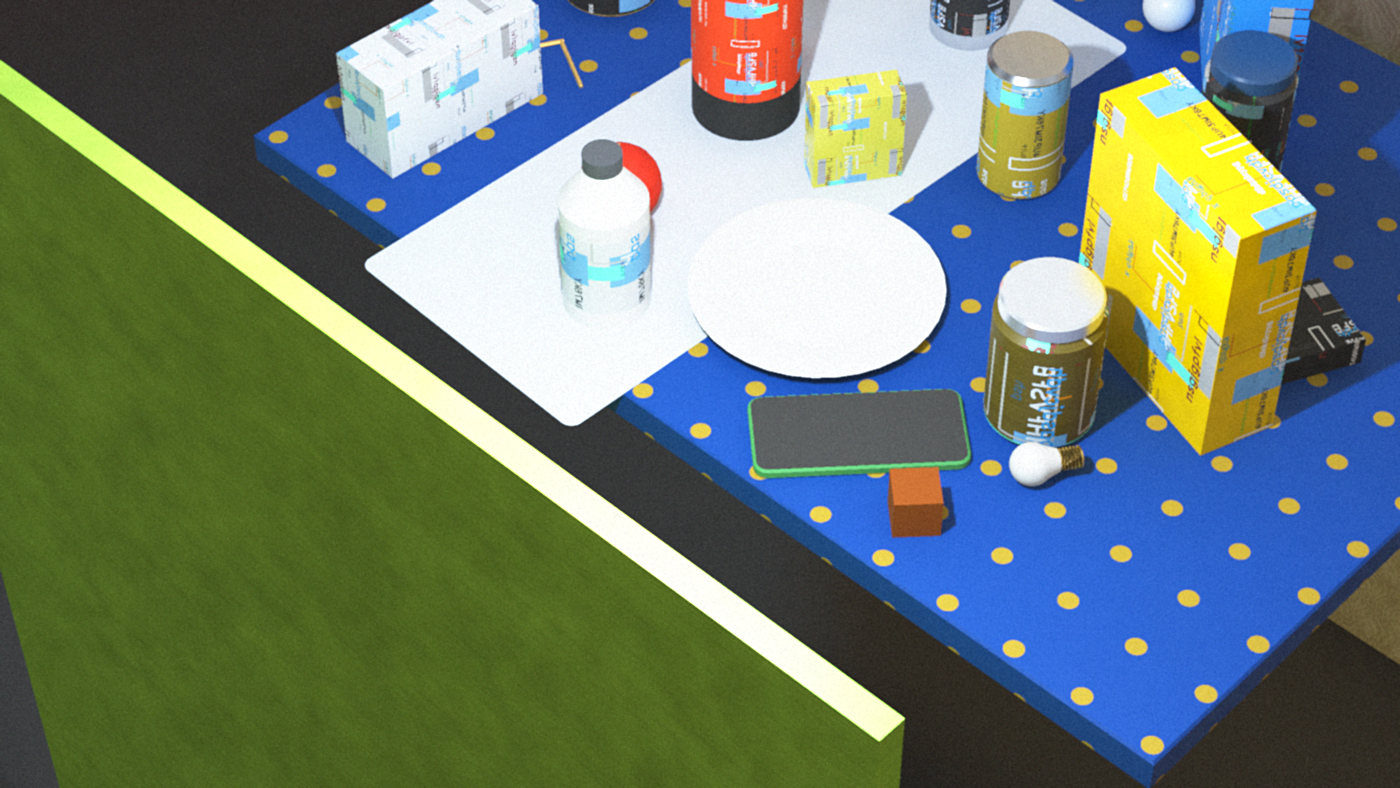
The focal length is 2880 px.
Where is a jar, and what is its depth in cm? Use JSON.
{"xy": [1045, 352], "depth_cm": 199.7}
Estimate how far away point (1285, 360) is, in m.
2.039
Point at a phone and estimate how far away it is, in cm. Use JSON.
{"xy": [857, 433], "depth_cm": 207.3}
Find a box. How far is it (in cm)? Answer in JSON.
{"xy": [438, 78], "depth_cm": 224.7}
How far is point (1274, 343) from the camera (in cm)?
201.8
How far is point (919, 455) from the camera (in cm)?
205.8
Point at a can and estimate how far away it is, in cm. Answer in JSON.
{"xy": [1024, 114], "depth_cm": 219.0}
